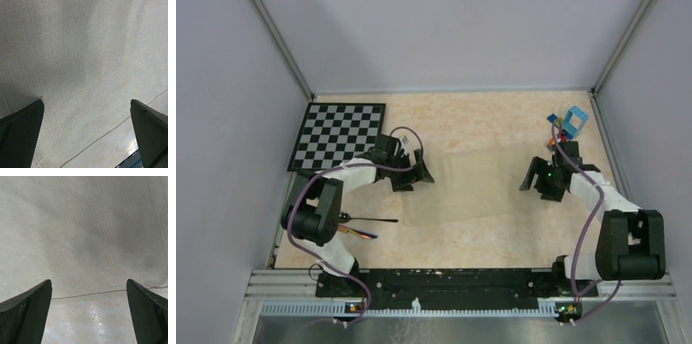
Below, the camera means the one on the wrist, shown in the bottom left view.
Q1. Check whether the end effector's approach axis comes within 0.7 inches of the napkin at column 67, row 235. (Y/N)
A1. N.

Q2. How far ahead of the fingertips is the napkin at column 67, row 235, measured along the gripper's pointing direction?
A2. 5.4 centimeters.

